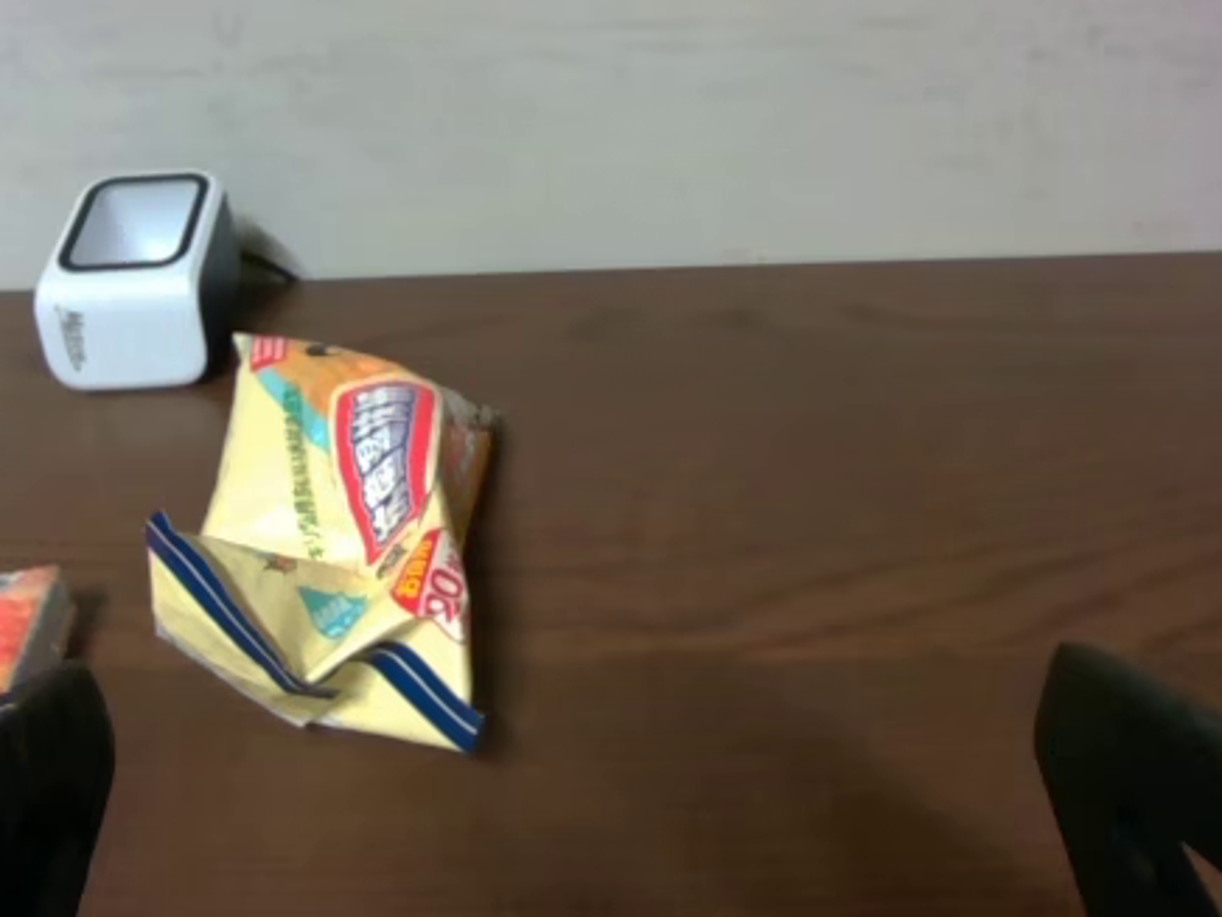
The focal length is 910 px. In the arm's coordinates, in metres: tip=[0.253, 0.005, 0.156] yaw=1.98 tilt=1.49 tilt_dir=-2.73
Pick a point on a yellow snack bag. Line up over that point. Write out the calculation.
Yellow snack bag: at (306, 595)
Spot straight below the gripper: below the image
Offset right in the image ≈ -0.086 m
Offset up in the image ≈ 0.154 m
Image right, in the arm's axes = (cos(yaw), sin(yaw)) = (cos(1.98), sin(1.98)) = (-0.398, 0.917)
Image up, in the arm's axes = (-sin(yaw), cos(yaw)) = (-0.917, -0.398)
Move = offset right · image right + offset up · image up = -0.086 · (-0.398, 0.917) + 0.154 · (-0.917, -0.398) = (-0.107, -0.140) m
Target = tip + move = (0.253, 0.005) + (-0.107, -0.140) = (0.146, -0.135) m
Length of the move = √((-0.107)² + (-0.140)²) = 0.176 m
Lined up before the move (within 0.02 m)? 0.176 ≥ 0.02, so no
